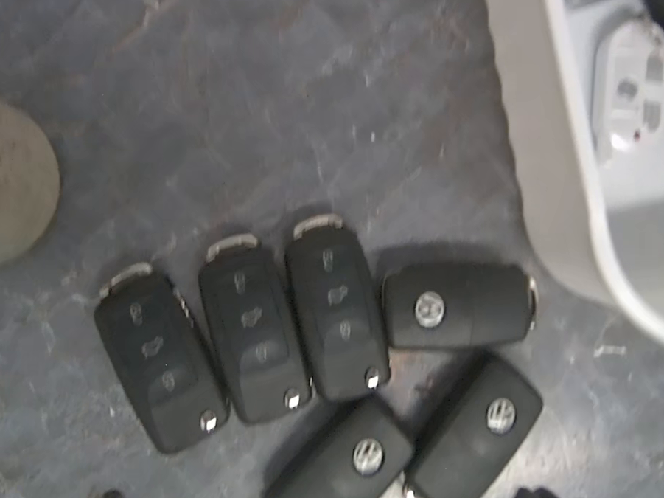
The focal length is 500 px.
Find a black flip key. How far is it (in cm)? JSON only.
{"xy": [453, 302], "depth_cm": 20.2}
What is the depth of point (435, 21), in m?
0.219
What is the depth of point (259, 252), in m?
0.198
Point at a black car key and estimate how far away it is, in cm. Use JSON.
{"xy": [163, 367], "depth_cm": 18.9}
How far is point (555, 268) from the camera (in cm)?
20.3
